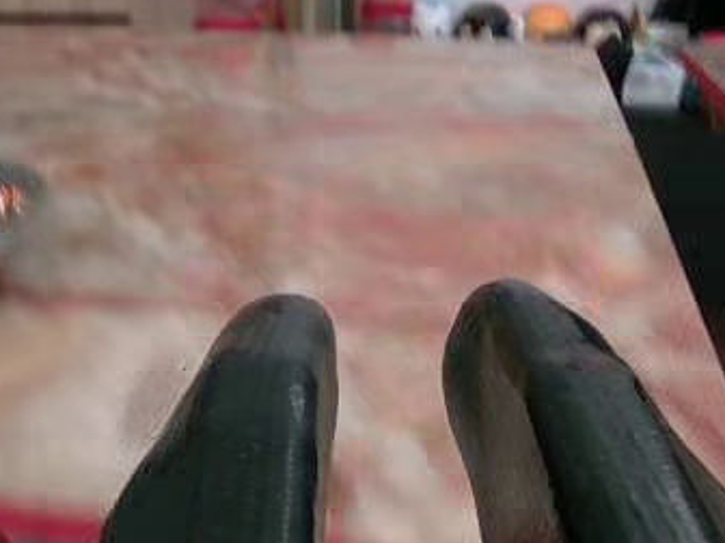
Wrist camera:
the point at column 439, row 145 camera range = 63.5 cm
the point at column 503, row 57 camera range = 94.0 cm
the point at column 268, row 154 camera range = 60.8 cm
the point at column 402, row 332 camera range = 37.7 cm
